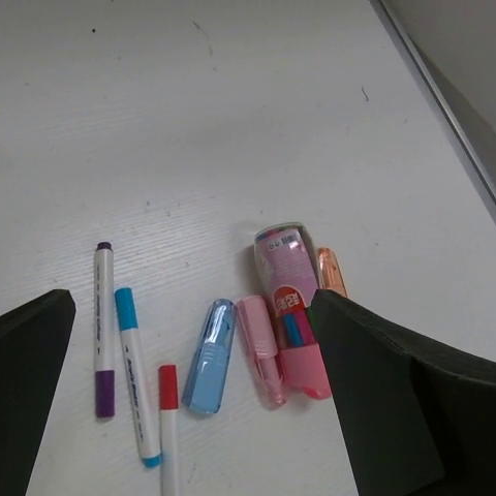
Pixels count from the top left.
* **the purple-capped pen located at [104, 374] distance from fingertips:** 152 mm
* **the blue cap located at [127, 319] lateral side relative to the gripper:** left
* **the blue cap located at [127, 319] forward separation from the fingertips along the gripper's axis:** 64 mm
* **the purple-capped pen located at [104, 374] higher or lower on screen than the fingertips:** lower
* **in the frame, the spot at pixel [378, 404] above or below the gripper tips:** below
